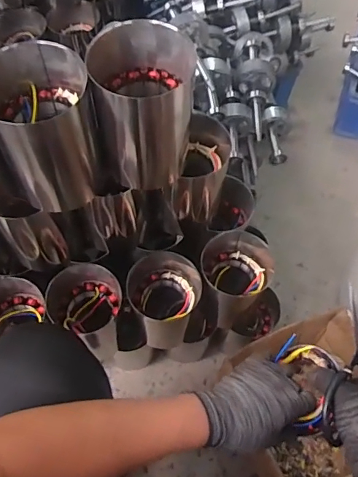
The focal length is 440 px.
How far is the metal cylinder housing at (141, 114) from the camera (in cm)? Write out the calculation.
Edge pixels: (141, 18), (141, 190)
Real size ≈ 22.1 cm
Size in the image = 190 − 18 = 172 px
Depth = focal length × real size ÷ size in the image = 440 × 22.1 ÷ 172 = 56.5 cm
